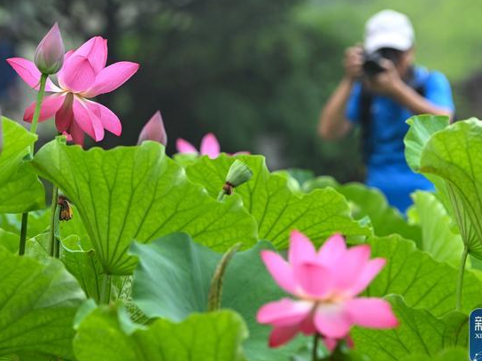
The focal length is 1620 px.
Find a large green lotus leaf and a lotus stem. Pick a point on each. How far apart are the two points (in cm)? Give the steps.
Large green lotus leaf: at (139, 199), depth ~ 307.0 cm
Lotus stem: at (33, 130), depth ~ 311.1 cm
Offset in the image plane ~ 24.5 cm
Depth offset = 311.1 - 307.0 = 4.1 cm
Straight-line distance = sqrt(offset in the image plane**2 + depth offset**2) = sqrt(24.5**2 + 4.1**2) = 24.8 cm
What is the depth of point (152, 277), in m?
2.978
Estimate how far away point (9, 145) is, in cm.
305.1
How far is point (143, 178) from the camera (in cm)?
306.5
